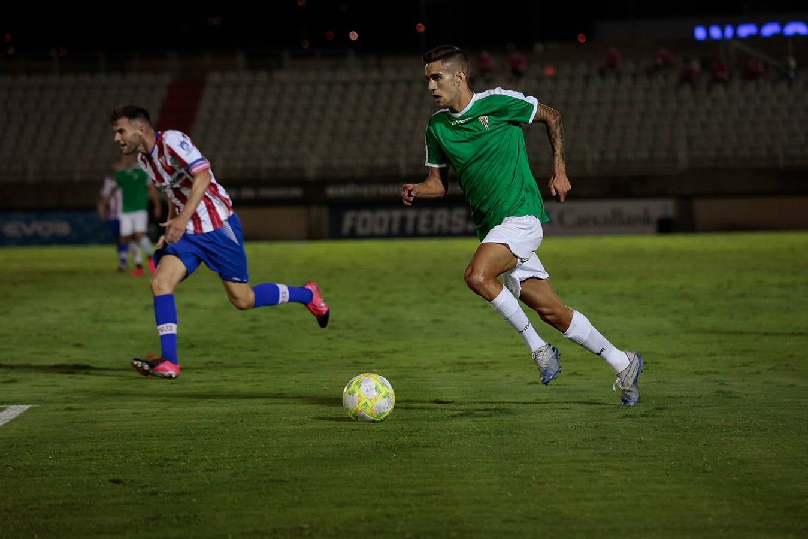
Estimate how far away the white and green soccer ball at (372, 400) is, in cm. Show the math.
Endpoints: (342, 397), (395, 397)
Real span: about 30.0 cm
Span in the image = 395 - 342 = 53 px
Focal length: about 2140 px
Distance from the camera = focal length * real span / span in the image = 2140 * 30.0 / 53 = 1211.3 cm
